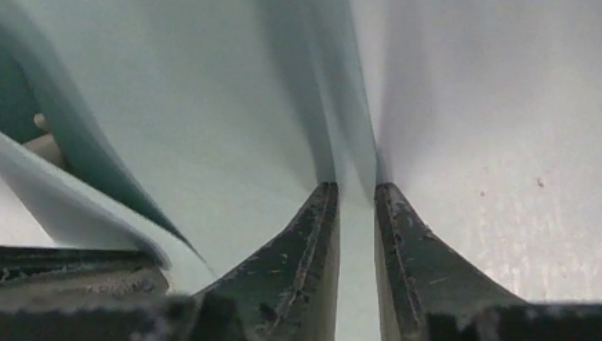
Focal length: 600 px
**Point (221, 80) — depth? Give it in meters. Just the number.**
0.15

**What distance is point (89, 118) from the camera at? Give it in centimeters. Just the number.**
17

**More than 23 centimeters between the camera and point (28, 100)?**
no

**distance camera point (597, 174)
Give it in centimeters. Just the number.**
13

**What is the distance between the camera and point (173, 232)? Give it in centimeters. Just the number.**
18

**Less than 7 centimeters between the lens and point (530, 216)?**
no

